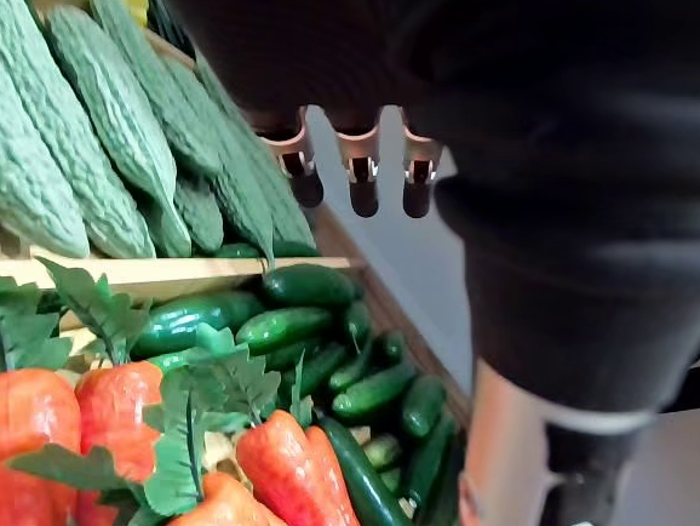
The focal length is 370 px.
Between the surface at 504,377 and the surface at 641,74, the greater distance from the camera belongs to the surface at 504,377.
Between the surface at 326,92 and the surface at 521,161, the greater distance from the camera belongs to the surface at 326,92.
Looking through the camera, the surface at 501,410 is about 7.2 centimetres away.
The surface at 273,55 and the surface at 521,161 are 4.7 centimetres apart.
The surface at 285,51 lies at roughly 6.6 centimetres from the camera.
